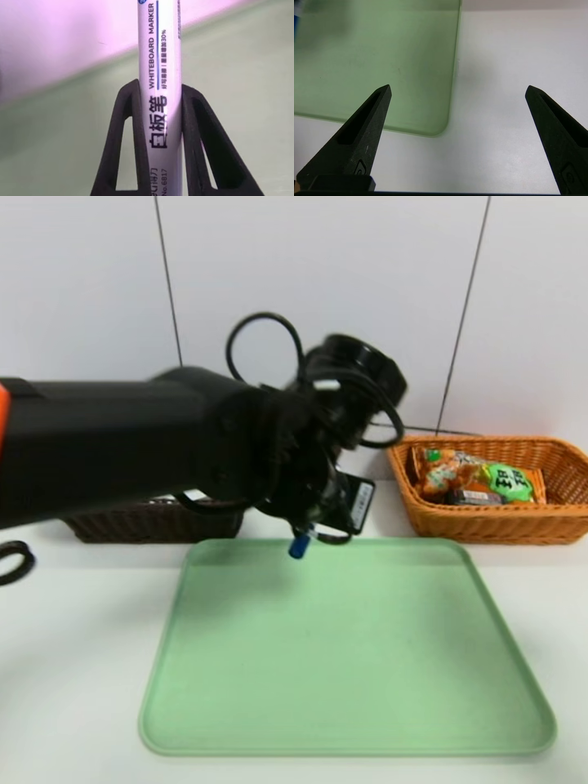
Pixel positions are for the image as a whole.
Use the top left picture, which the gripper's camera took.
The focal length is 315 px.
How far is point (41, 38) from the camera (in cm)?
27.2
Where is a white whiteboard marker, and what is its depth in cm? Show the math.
Location: (159, 48)
Endpoints: (140, 90), (181, 89)
Apparent size = √((181 − 140)² + (90 − 89)²) = 41 px
Actual size ≈ 1.5 cm
Distance = focal length × actual size ÷ apparent size = 315 × 1.5 ÷ 41 = 11.5 cm
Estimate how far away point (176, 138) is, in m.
0.116
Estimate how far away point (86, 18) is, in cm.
26.8
